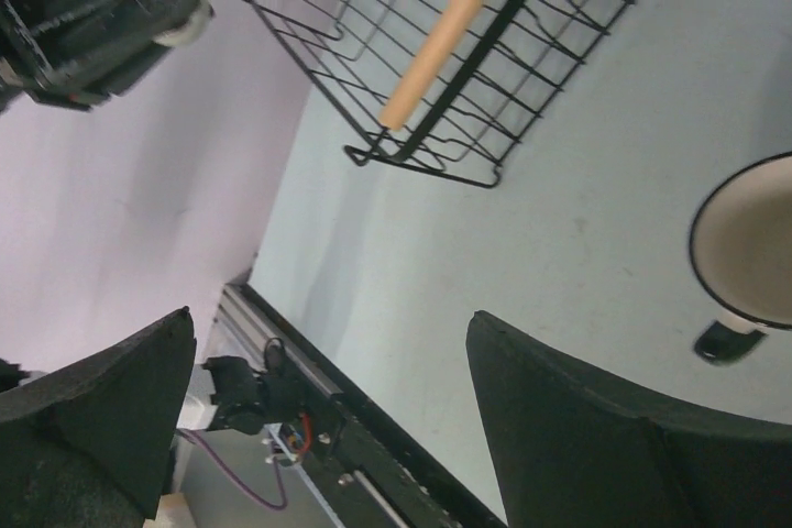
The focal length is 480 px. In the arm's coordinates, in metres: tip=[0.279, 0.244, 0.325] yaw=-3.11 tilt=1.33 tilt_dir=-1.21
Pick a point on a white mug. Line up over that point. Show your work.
White mug: pixel (744, 228)
Where the gripper would land: (676, 361)
Offset right in the picture ≈ 0.065 m
Offset up in the picture ≈ 0.067 m
Picture right, in the arm's axes = (cos(yaw), sin(yaw)) = (cos(-3.11), sin(-3.11)) = (-1.000, -0.032)
Picture up, in the arm's axes = (-sin(yaw), cos(yaw)) = (0.032, -1.000)
Move = offset right × picture right + offset up × picture up = 0.065 × (-1.000, -0.032) + 0.067 × (0.032, -1.000) = (-0.063, -0.069) m
Target = tip + move = (0.279, 0.244) + (-0.063, -0.069) = (0.216, 0.175) m
Distance to move = √((-0.063)² + (-0.069)²) = 0.093 m
Lined up before moving (within 0.02 m)? 0.093 ≥ 0.02, so no
